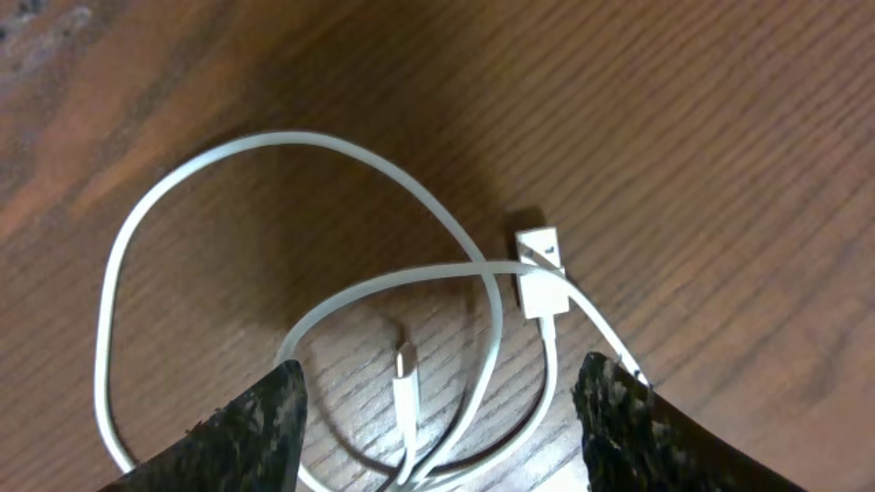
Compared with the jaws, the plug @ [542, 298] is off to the right.
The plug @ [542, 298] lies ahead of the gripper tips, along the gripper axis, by 4.0 centimetres.
